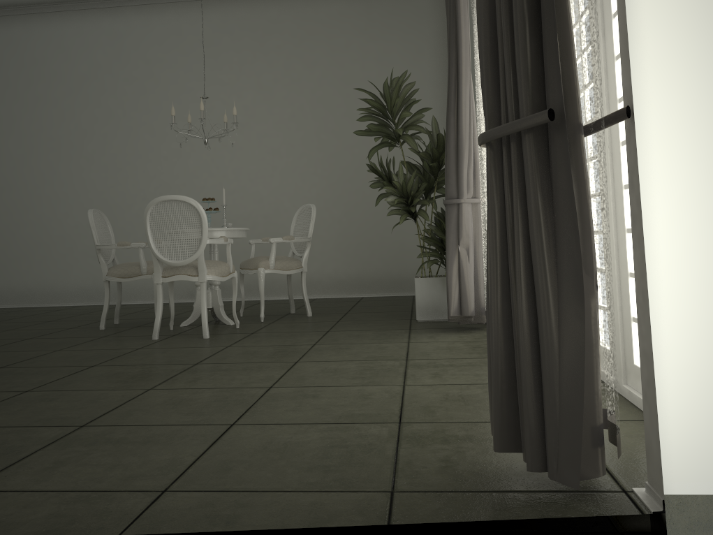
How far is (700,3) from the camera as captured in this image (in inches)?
59.8

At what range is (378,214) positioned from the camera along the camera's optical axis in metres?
7.62

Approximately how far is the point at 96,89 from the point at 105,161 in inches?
38.1

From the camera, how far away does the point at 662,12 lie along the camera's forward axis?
1529 millimetres

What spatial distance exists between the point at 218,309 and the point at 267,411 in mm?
3032

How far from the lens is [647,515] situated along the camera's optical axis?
1.70m

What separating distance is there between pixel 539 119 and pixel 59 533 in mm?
1510

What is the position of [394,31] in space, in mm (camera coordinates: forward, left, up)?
(7500, -482, 2961)

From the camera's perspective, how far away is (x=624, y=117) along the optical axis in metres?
1.49

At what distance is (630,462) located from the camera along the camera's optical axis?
5.91ft

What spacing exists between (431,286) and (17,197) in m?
6.01

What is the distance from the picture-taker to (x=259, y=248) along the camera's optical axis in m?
7.79

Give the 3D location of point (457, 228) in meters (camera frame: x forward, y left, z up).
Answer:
(4.39, -0.72, 0.28)

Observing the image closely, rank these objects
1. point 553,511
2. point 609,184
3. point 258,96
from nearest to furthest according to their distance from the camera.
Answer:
point 553,511 → point 609,184 → point 258,96

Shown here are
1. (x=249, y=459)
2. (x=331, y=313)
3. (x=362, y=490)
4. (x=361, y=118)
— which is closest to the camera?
(x=362, y=490)

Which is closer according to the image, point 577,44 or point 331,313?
point 577,44

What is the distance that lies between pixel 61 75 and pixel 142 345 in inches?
208

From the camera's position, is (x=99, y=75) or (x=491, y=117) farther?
(x=99, y=75)

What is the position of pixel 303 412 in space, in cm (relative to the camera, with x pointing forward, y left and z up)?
(247, 21, -56)

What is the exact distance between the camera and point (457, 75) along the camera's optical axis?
12.9 ft

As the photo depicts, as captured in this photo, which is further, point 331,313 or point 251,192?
point 251,192

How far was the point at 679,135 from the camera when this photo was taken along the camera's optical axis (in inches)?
60.6

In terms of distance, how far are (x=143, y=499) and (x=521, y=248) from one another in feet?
3.91
